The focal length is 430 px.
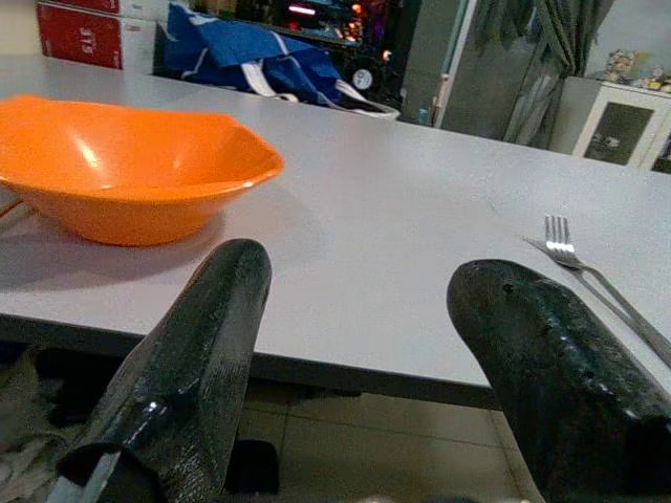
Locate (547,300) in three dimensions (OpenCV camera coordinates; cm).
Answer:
(3.6, 0.9, 7.3)

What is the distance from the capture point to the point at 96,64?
0.81m

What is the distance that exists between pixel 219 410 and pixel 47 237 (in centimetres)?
24.1

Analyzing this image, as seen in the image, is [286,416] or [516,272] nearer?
[516,272]

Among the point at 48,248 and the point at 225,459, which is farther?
the point at 48,248

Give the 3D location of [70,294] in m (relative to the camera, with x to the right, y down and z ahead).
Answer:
(-0.132, 0.023, 0.212)

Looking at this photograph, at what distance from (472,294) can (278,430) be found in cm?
97.1

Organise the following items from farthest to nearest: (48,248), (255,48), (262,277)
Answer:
(255,48) → (48,248) → (262,277)

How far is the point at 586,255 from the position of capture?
0.37 m

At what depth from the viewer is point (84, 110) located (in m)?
0.31

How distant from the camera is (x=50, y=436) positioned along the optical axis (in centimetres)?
60.4

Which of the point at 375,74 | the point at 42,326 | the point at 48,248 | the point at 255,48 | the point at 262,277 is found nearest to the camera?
the point at 262,277

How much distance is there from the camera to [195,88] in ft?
2.50

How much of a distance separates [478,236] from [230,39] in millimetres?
731

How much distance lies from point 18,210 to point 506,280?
302 millimetres

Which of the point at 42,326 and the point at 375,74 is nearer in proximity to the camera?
the point at 42,326

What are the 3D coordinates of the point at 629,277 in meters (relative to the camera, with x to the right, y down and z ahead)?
(0.238, 0.023, 0.342)

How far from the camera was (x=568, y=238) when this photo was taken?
0.37 metres

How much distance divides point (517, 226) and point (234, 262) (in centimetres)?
37.0

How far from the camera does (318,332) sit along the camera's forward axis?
0.22m

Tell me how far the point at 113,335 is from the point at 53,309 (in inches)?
1.28

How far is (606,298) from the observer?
1.008 feet

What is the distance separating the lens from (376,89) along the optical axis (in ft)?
3.52
